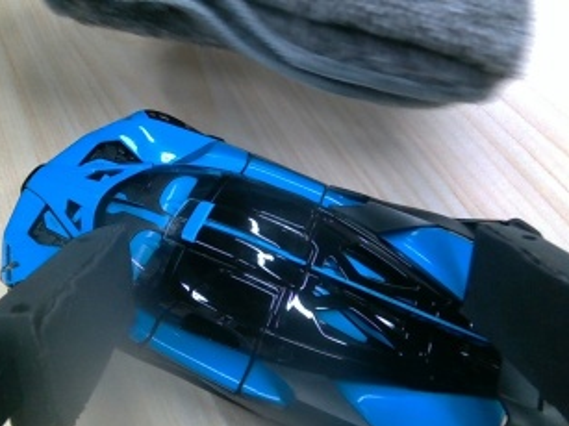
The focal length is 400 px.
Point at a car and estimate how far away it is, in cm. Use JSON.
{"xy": [299, 276], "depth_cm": 9.8}
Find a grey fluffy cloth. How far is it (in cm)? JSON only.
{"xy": [403, 50], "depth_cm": 10.6}
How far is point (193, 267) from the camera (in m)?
0.101
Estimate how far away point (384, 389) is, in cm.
9.0
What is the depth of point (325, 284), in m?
0.098
